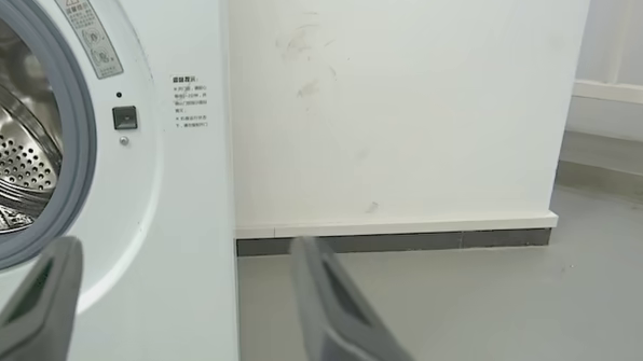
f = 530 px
Work out how far the spot at [325, 52] is from the camera's viewpoint. Report lengths in centimetres.
107.4 cm
Measure how far the spot at [511, 33] and the spot at [613, 136] are from each other. Report lengths in centimetres.
81.2 cm
How far back from the lens is the spot at [478, 27] in centimetres?
110.4 cm
Is the spot at [482, 30] nearer to the point the photo was taken from than the spot at [58, 9]?
No
Work out whether the spot at [511, 33] or the spot at [613, 136] is the more distant one.
The spot at [613, 136]
How much distance separates the camera from the spot at [617, 63] in centimetres?
163.3 cm
Distance between the spot at [325, 52] and the spot at [617, 63] please
Report lengths in centimetres.
92.9 cm
Kindly provide the distance between the spot at [58, 9] and the spot at [478, 27]. Report lengths in centimetres.
84.0 cm
